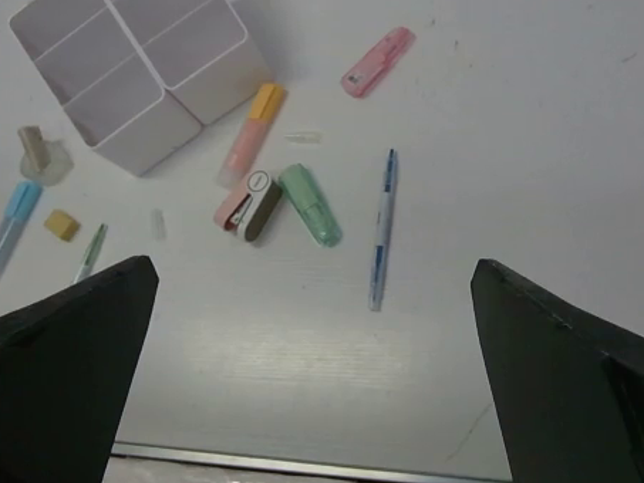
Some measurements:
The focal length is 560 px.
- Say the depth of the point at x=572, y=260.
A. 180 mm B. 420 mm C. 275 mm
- B.
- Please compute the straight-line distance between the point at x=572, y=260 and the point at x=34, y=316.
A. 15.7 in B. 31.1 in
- A.
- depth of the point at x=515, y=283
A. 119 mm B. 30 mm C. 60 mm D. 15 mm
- A.
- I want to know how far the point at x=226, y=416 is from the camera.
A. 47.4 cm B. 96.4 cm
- A.
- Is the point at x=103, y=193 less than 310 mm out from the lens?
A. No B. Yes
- A.
